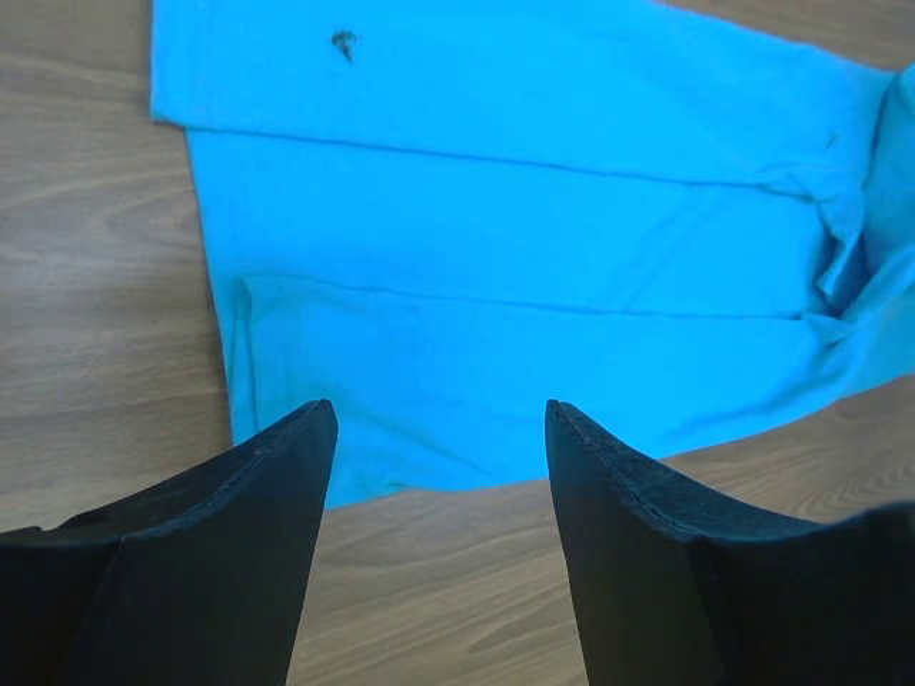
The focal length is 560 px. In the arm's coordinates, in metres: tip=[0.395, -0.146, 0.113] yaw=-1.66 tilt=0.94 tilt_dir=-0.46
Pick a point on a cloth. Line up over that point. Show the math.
Cloth: pixel (631, 210)
Spot straight below the gripper: (346, 382)
Gap right in the image ≈ 0.155 m
Gap up in the image ≈ 0.085 m
Image right, in the arm's axes = (cos(yaw), sin(yaw)) = (cos(-1.66), sin(-1.66)) = (-0.089, -0.996)
Image up, in the arm's axes = (-sin(yaw), cos(yaw)) = (0.996, -0.089)
Move = gap right · image right + gap up · image up = 0.155 · (-0.089, -0.996) + 0.085 · (0.996, -0.089) = (0.071, -0.162) m
Target = tip + move = (0.395, -0.146) + (0.071, -0.162) = (0.466, -0.308) m
Length of the move = √(0.071² + (-0.162)²) = 0.177 m
Lined up before moving (within 0.02 m)? 0.177 ≥ 0.02, so no
